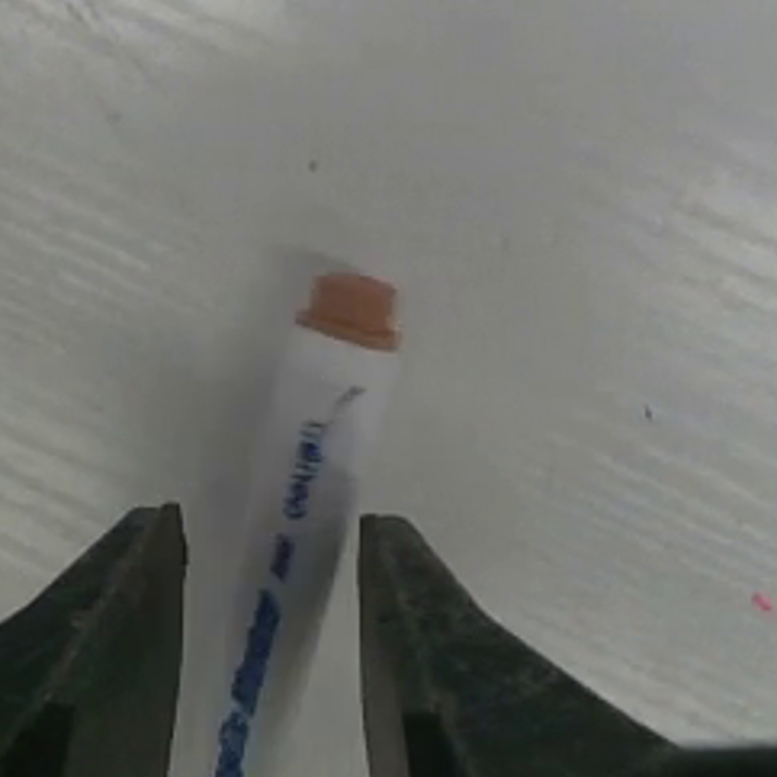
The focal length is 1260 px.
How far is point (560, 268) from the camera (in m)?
0.159
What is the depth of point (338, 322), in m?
0.159
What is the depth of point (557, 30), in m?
0.152
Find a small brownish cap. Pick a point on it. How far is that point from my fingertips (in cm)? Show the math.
Where the fingertips would meet: pixel (268, 534), depth: about 14.9 cm
Small brownish cap: pixel (348, 306), depth: about 15.8 cm
Ahead = object depth - fingertip depth = 15.8 - 14.9 = 0.9 cm
Right of the fingertips: about 1.0 cm
Down from the fingertips: about -2.8 cm
Distance = sqrt(ahead^2 + right^2 + down^2) = sqrt(0.9^2 + 1.0^2 + (-2.8)^2) = 3.1 cm
